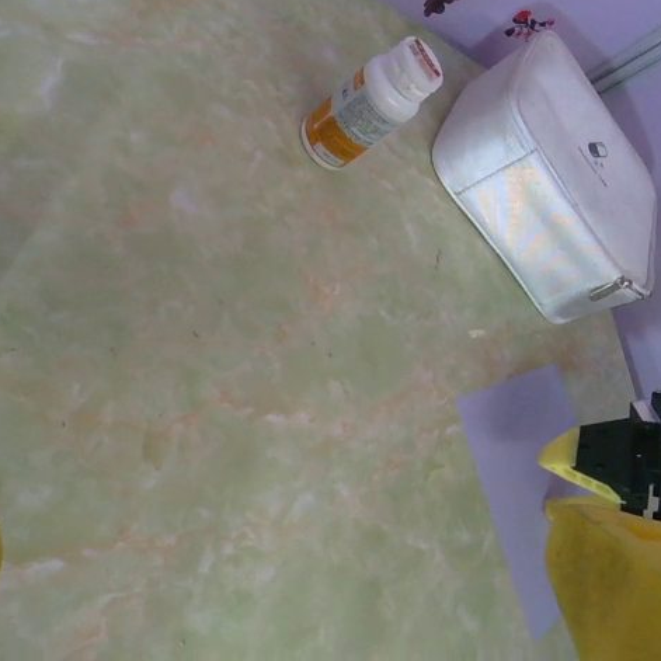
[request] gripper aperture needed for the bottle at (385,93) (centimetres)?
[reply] 4.6
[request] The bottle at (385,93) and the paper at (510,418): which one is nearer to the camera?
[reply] bottle
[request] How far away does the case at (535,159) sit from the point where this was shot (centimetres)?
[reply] 49.1
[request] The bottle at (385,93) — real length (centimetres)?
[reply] 11.3
